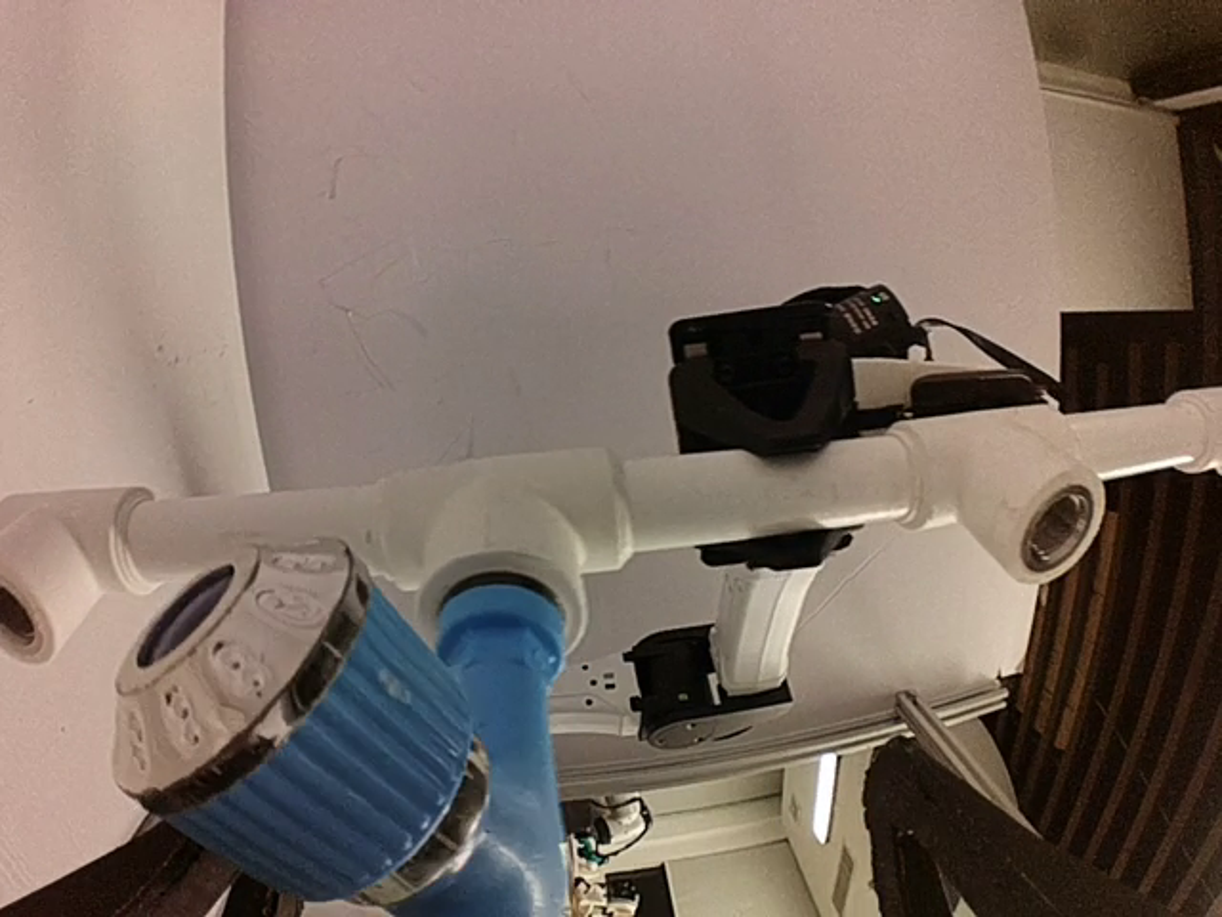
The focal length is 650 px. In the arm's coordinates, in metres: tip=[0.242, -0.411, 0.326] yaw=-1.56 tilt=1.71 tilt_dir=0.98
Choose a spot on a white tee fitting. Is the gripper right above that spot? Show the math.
White tee fitting: pixel (65, 554)
Where the gripper would land: (541, 784)
Gap right in the image ≈ -0.067 m
Gap up in the image ≈ 0.030 m
Image right, in the arm's axes = (cos(yaw), sin(yaw)) = (cos(-1.56), sin(-1.56)) = (0.011, -1.000)
Image up, in the arm's axes = (-sin(yaw), cos(yaw)) = (1.000, 0.011)
Move = gap right · image right + gap up · image up = -0.067 · (0.011, -1.000) + 0.030 · (1.000, 0.011) = (0.029, 0.067) m
New position = tip + move = (0.242, -0.411) + (0.029, 0.067) = (0.271, -0.344) m
Length of the move = √(0.029² + 0.067²) = 0.073 m
Lined up (within 0.02 m)? 0.073 ≥ 0.02, so no
